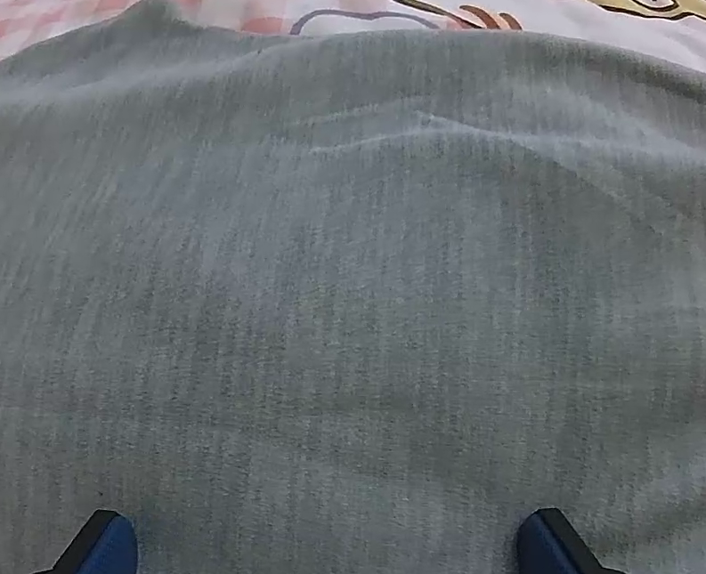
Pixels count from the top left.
- pixel <499, 85> camera distance (cm): 13.3
- 3D distance between pixel <42, 9> and pixel <409, 2> (cm): 18.6
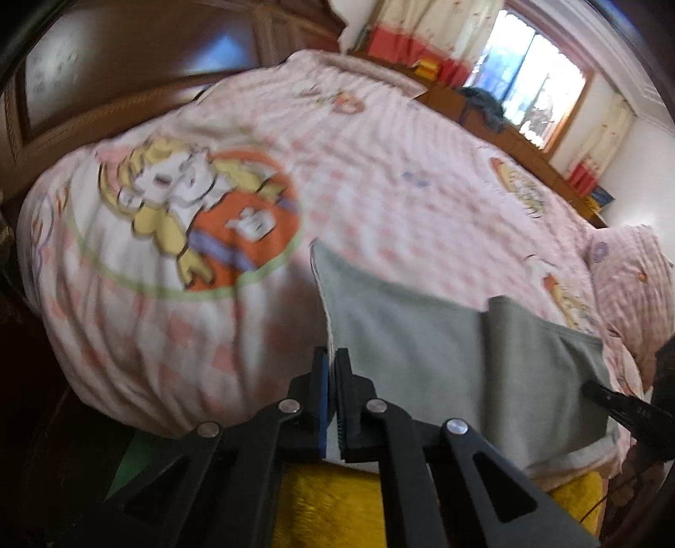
- pixel <420, 404> camera distance (cm): 16.2
- 3D distance between pixel <481, 284> and pixel <355, 322> (cm): 19.5
